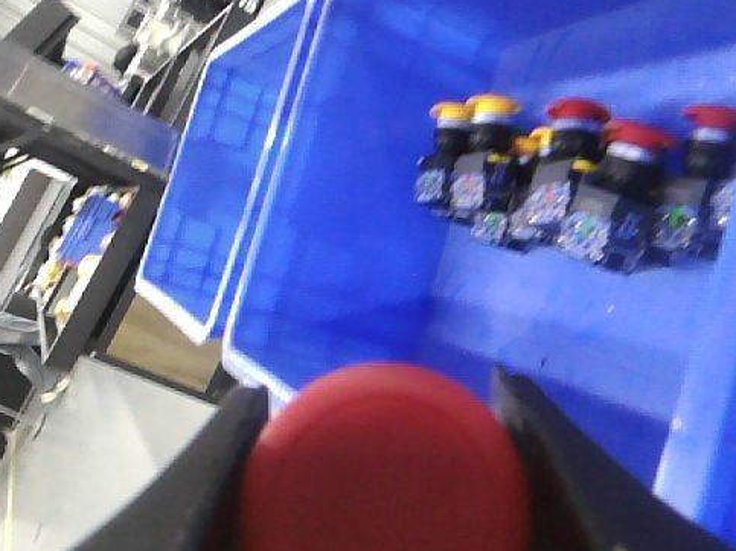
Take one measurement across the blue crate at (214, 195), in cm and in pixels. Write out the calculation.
Real size ≈ 32.5 cm
Opposite edges: (175, 321), (268, 15)
Size in the image = √((268 - 175)² + (321 - 15)²) = 320 px
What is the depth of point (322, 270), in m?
0.583
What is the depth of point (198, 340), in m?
0.635
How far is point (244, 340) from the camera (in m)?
0.553
